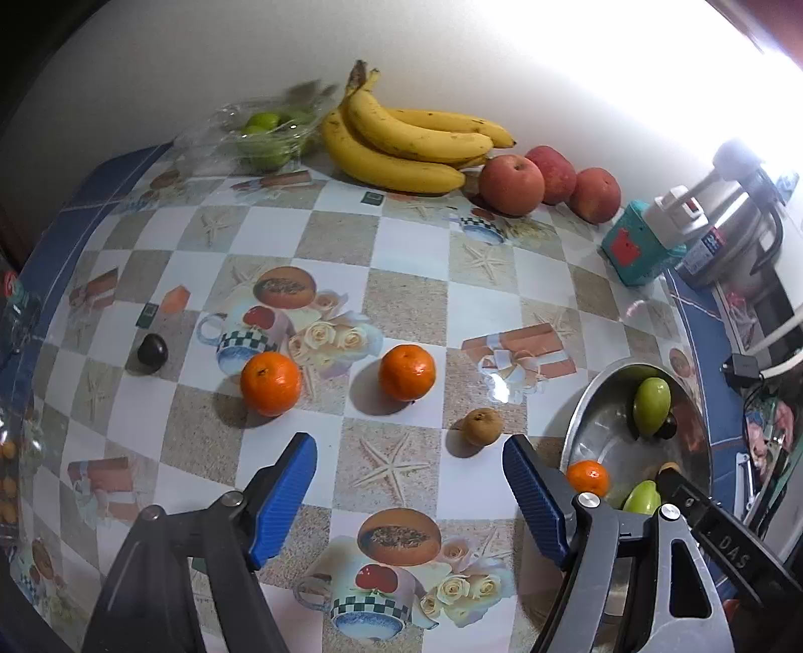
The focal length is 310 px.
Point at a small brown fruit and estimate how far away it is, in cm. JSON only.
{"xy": [483, 425], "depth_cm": 18.6}
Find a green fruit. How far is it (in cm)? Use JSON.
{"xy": [653, 398], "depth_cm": 20.3}
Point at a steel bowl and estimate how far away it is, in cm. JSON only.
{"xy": [600, 434], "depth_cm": 22.0}
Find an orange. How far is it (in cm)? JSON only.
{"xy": [269, 377], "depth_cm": 16.8}
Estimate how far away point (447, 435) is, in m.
0.203
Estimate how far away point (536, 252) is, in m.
0.288
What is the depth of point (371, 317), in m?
0.230
